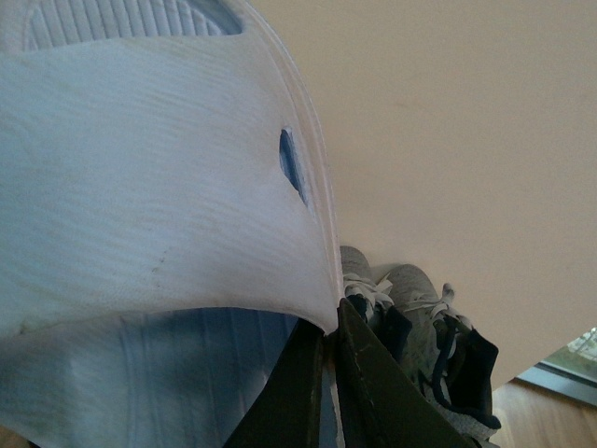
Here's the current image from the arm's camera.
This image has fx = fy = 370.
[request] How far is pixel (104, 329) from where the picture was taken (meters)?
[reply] 0.117
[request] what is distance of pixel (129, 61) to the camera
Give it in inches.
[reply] 2.9
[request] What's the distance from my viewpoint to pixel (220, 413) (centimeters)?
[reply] 10.9
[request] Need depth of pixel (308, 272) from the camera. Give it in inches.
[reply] 3.2
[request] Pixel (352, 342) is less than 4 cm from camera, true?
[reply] no
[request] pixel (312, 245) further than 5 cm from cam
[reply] yes
